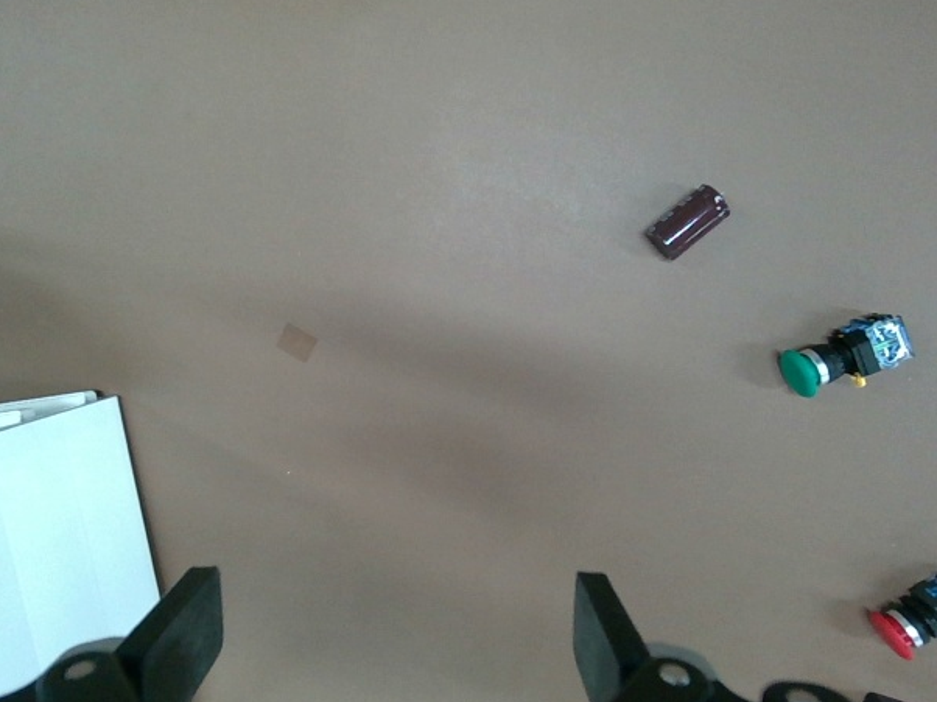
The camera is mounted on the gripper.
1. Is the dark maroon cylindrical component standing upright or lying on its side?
It is lying on its side.
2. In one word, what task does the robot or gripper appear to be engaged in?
Sorting
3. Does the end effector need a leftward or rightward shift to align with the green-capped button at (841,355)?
Looks like right.
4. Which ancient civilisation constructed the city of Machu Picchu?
Machu Picchu was constructed by the Inca civilisation.
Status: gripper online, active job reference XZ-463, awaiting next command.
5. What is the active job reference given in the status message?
The active job reference is XZ-463.
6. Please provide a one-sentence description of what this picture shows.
The picture shows a plain greyish-beige surface holding a dark maroon cylindrical component, a push button with a green cap and another with a red cap, with a white box-like object at the left and black gripper fingers at the bottom edge.
